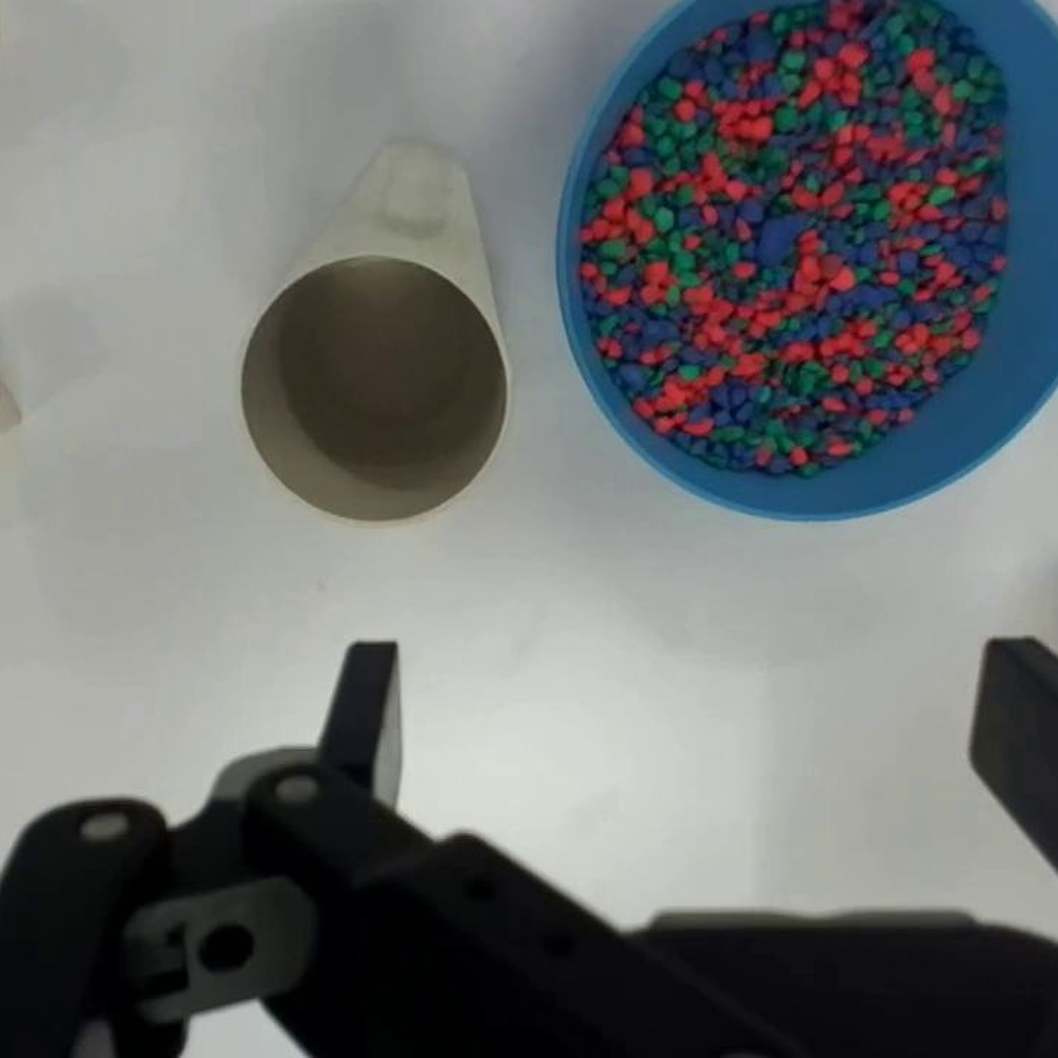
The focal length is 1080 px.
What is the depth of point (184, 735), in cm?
44.5
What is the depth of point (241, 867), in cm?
11.2
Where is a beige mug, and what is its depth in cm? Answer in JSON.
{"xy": [376, 372], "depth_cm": 39.8}
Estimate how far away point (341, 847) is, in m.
0.105
